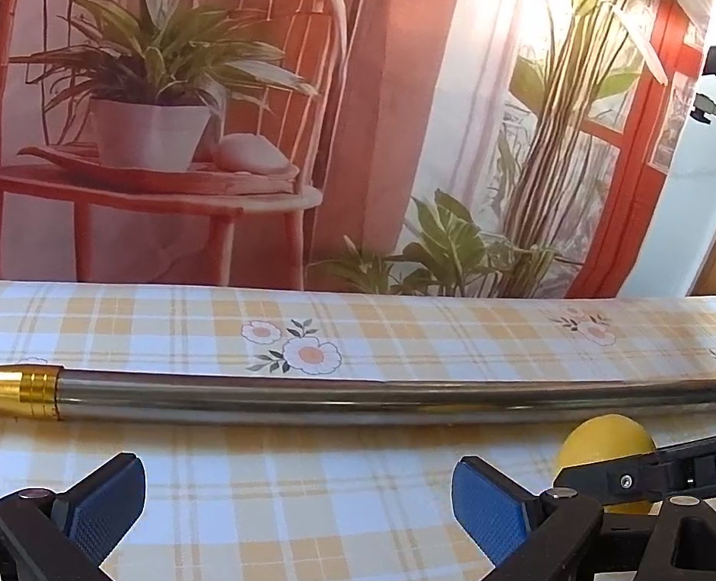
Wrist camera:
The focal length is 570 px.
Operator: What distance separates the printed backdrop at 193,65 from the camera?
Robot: 58.2 cm.
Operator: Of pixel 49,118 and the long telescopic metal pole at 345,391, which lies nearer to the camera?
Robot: The long telescopic metal pole at 345,391.
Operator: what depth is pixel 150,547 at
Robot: 22.7 cm.
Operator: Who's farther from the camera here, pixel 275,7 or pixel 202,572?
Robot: Pixel 275,7.
